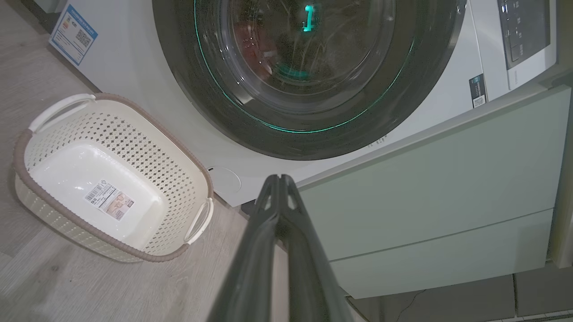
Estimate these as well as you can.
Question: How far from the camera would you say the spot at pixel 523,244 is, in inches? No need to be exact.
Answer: 27in

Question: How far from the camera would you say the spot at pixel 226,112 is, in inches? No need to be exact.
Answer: 18in

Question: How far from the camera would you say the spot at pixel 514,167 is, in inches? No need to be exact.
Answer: 20in

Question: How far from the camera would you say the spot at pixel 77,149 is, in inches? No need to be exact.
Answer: 17in

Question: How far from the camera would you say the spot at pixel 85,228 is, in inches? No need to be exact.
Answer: 12in

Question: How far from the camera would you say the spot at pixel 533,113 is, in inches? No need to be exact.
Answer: 16in

